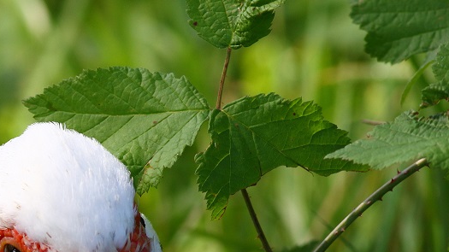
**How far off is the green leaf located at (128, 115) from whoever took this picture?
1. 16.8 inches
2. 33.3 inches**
1. 16.8 inches

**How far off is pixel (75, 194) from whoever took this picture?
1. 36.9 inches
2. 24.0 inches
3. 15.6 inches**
3. 15.6 inches

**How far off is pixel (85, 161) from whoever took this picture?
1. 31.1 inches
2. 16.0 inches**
2. 16.0 inches

